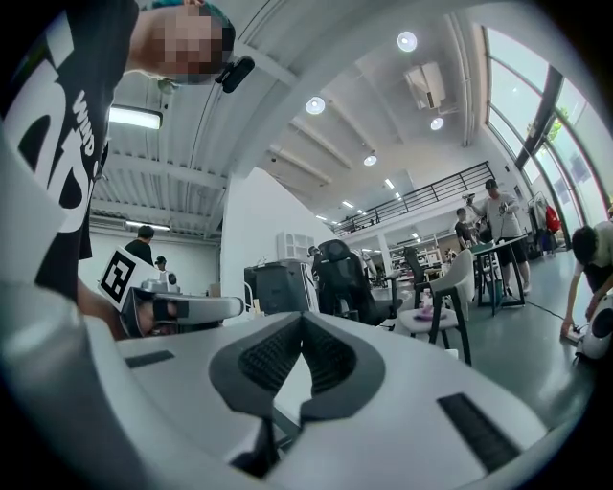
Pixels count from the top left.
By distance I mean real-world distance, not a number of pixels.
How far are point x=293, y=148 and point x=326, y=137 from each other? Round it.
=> About 1.40 meters, straight-line.
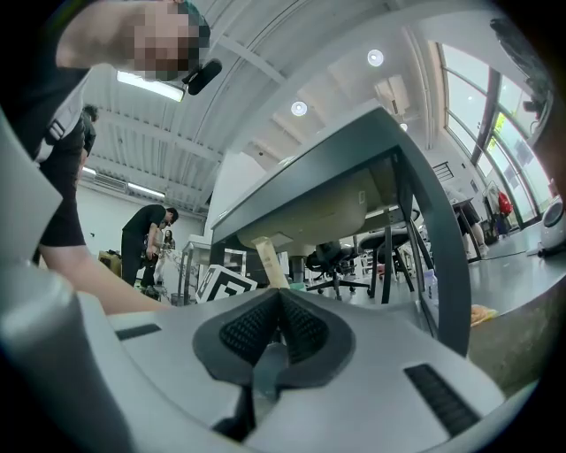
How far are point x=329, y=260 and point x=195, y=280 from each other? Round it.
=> About 1.63 meters, straight-line.
